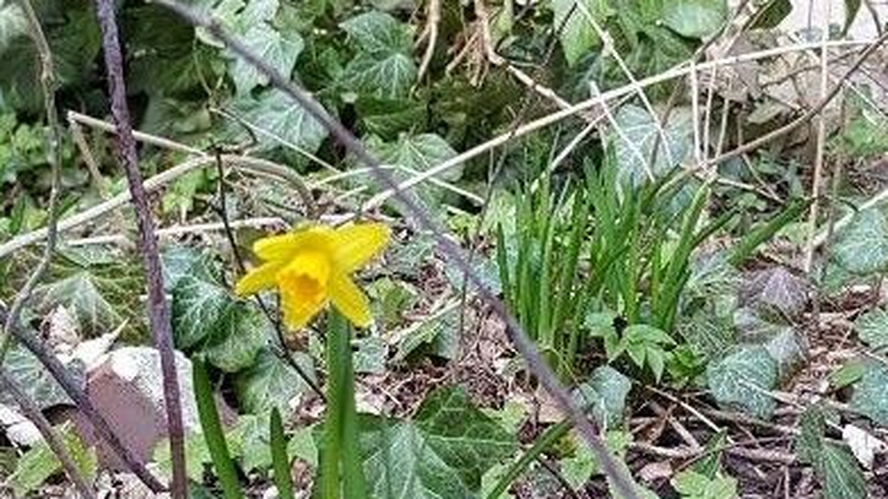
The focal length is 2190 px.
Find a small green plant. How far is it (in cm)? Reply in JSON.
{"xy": [602, 266], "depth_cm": 146.6}
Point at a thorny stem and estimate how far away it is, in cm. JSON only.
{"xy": [51, 212], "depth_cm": 115.1}
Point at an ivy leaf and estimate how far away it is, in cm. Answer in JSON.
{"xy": [434, 477], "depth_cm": 115.2}
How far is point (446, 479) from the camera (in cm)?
115.1
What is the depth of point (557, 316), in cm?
142.5
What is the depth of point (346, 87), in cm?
200.8
